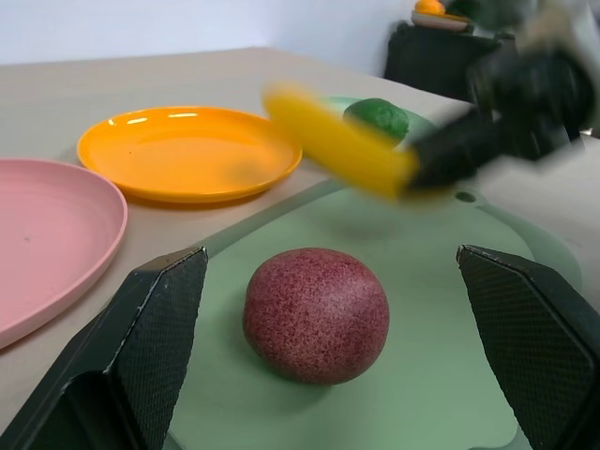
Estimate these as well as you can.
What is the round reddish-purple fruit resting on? It is resting on the green board.
Tell me the distance between pixel (125, 321) and pixel (436, 156). I need it in m. Leave out the unit. 0.172
From this vantage point, how far off is pixel (125, 321)? I need it in m. Leave out the unit. 0.062
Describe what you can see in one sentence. A round reddish-purple fruit sits between my gripper's fingers on a green board, with pink and orange plates to the left and another dark gripper holding a blurry yellow object behind it.
Measure the reddish-purple fruit near (315, 314) to pixel (263, 247), straight line. I need it in m. Leave out the unit. 0.112
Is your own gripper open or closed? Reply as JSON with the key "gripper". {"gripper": "open"}
